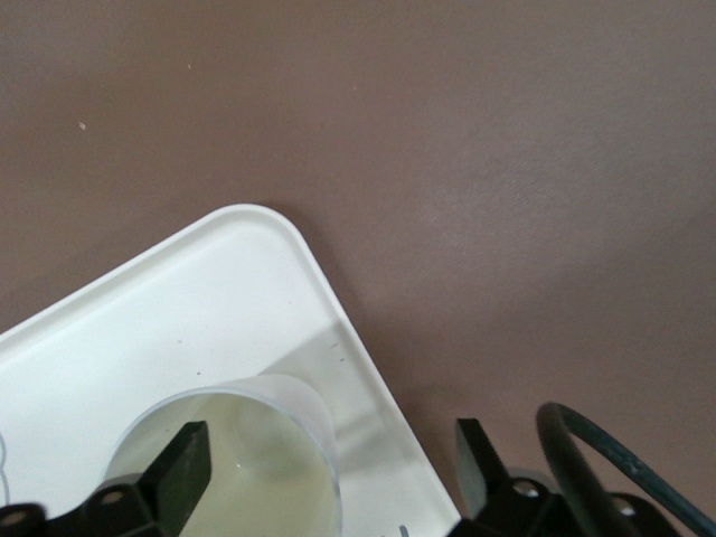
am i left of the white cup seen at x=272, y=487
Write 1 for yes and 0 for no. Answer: 0
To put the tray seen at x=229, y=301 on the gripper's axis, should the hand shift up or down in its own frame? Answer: The gripper should go up.
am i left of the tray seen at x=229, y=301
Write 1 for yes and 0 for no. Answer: 0
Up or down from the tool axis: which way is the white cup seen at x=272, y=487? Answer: Go down.
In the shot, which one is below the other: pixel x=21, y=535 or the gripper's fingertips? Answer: Pixel x=21, y=535 appears below the gripper's fingertips in the shot.
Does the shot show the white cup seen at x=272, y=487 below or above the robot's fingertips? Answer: The white cup seen at x=272, y=487 appears below the robot's fingertips in the shot.
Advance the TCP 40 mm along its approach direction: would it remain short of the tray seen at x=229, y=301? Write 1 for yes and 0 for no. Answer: 1
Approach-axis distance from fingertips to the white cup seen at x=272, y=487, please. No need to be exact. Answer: Looks like 4 cm.
